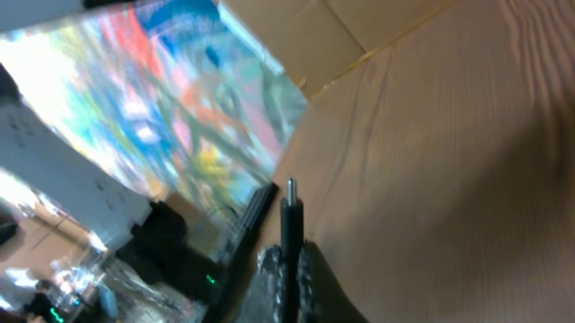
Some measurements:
Q1. Which one is closer up, point (181, 164) or point (144, 207)?
A1. point (144, 207)

Q2. How far from the camera would you say point (276, 180) is?
A2. 0.603 m

Q3. In the actual world, point (181, 164) is how far from point (375, 161)?
A3. 1.204 m

